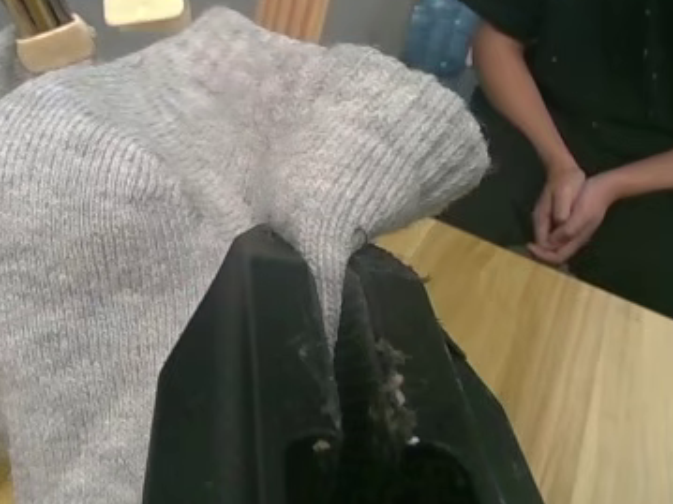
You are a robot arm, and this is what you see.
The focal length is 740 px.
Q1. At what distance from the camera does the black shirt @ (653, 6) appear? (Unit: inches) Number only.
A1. 39.1

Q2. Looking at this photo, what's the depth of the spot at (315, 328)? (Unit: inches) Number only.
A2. 2.8

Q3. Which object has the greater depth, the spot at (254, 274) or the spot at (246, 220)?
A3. spot at (246, 220)

